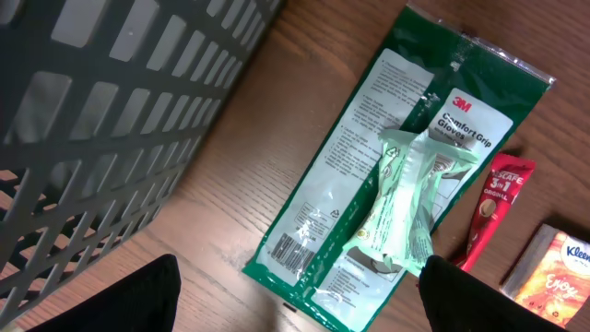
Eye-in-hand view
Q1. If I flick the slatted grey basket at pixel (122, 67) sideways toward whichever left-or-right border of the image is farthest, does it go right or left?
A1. Right

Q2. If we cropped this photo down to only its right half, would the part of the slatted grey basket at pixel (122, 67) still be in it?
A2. No

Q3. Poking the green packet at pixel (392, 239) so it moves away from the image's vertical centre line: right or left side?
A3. Left

